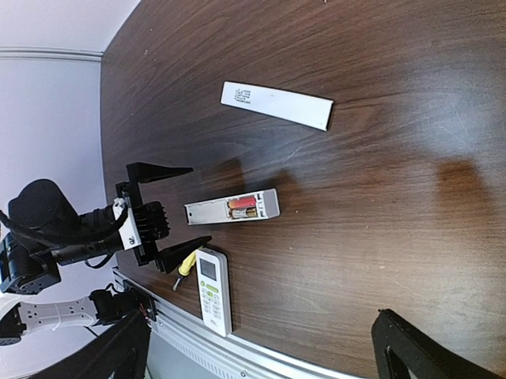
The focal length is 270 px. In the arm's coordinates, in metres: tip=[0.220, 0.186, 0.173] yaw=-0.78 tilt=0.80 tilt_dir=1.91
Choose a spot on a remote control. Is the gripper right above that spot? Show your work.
Remote control: pixel (211, 262)
Going straight down, the gripper lands at: (389, 234)
Offset right in the image: about -0.228 m
Offset up in the image: about -0.072 m
Image right, in the arm's axes = (cos(yaw), sin(yaw)) = (cos(-0.78), sin(-0.78)) = (0.711, -0.703)
Image up, in the arm's axes = (-sin(yaw), cos(yaw)) = (0.703, 0.711)
Move = offset right * image right + offset up * image up = -0.228 * (0.711, -0.703) + (-0.072) * (0.703, 0.711) = (-0.213, 0.109) m
Goal = tip + move = (0.220, 0.186) + (-0.213, 0.109) = (0.007, 0.295) m
Length of the move = sqrt((-0.213)^2 + 0.109^2) = 0.239 m
Lined up (within 0.02 m)? 0.239 >= 0.02, so no
